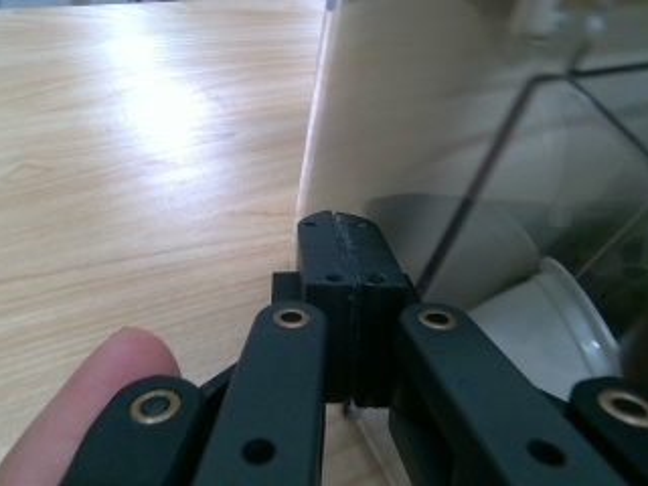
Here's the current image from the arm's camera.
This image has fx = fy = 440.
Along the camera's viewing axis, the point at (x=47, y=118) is 218 mm out.
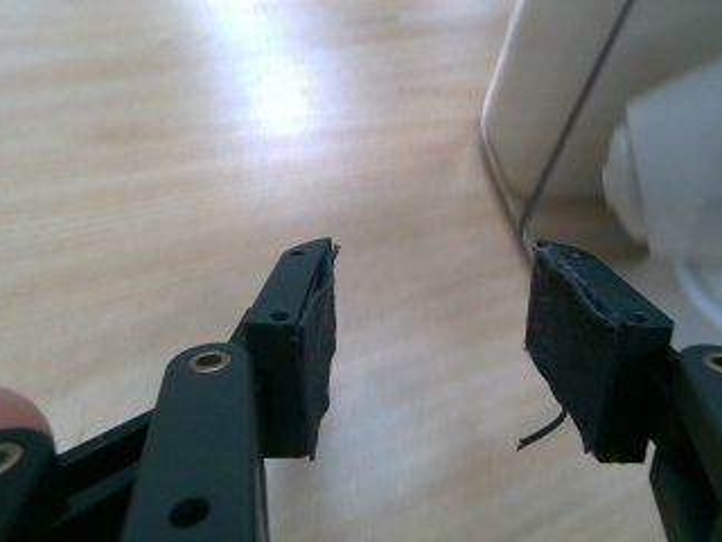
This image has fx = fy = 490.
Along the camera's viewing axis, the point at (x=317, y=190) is 171 mm out.
